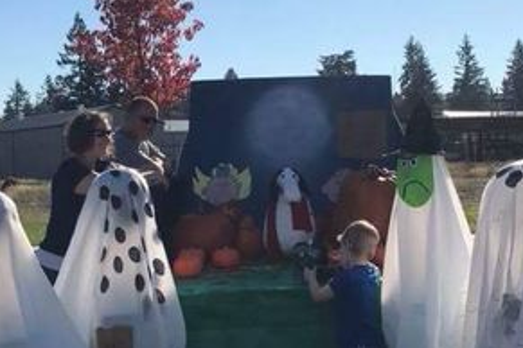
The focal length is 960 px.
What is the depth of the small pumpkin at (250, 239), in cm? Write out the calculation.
Opposite edges: (248, 217), (248, 261)
Physical span ≈ 29.5 cm
Apparent span = 261 − 217 = 44 px
Distance from the camera = focal length × physical span / apparent span = 960 × 29.5 / 44 = 643.6 cm
